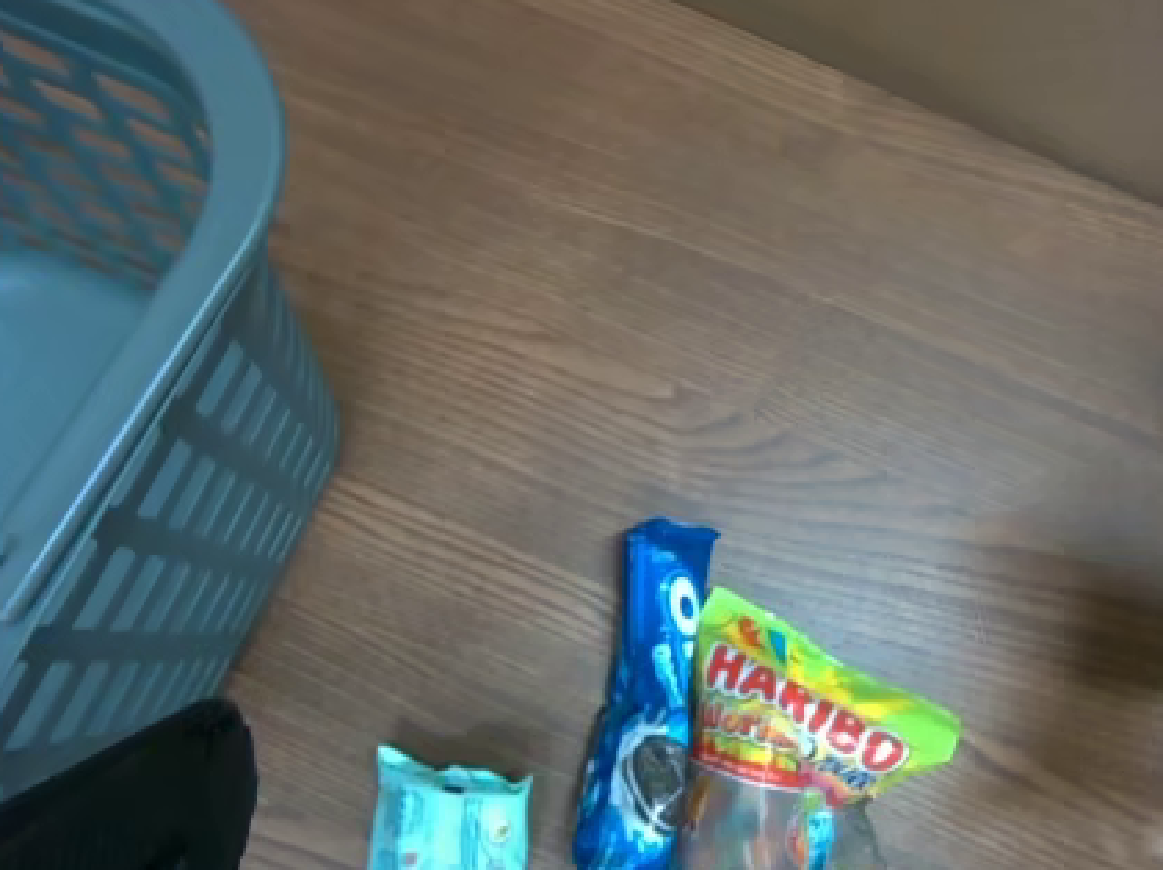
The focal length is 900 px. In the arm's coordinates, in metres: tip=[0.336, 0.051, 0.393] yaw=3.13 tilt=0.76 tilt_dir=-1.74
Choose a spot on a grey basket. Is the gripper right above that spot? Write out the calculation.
Grey basket: pixel (81, 407)
Where the gripper would land: (596, 714)
Offset right in the image ≈ -0.139 m
Offset up in the image ≈ 0.074 m
Image right, in the arm's axes = (cos(yaw), sin(yaw)) = (cos(3.13), sin(3.13)) = (-1.000, 0.012)
Image up, in the arm's axes = (-sin(yaw), cos(yaw)) = (-0.012, -1.000)
Move = offset right * image right + offset up * image up = -0.139 * (-1.000, 0.012) + 0.074 * (-0.012, -1.000) = (0.138, -0.076) m
New position = tip + move = (0.336, 0.051) + (0.138, -0.076) = (0.474, -0.025) m
Length of the move = sqrt(0.138^2 + (-0.076)^2) = 0.158 m
Lined up (within 0.02 m)? 0.158 >= 0.02, so no
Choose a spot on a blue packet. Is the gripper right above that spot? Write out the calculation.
Blue packet: pixel (633, 783)
Where the gripper would land: (596, 714)
Offset right in the image ≈ 0.019 m
Offset up in the image ≈ -0.032 m
Image right, in the arm's axes = (cos(yaw), sin(yaw)) = (cos(3.13), sin(3.13)) = (-1.000, 0.012)
Image up, in the arm's axes = (-sin(yaw), cos(yaw)) = (-0.012, -1.000)
Move = offset right * image right + offset up * image up = 0.019 * (-1.000, 0.012) + (-0.032) * (-0.012, -1.000) = (-0.019, 0.032) m
New position = tip + move = (0.336, 0.051) + (-0.019, 0.032) = (0.317, 0.083) m
Length of the move = sqrt((-0.019)^2 + 0.032^2) = 0.037 m
Lined up (within 0.02 m)? 0.037 >= 0.02, so no
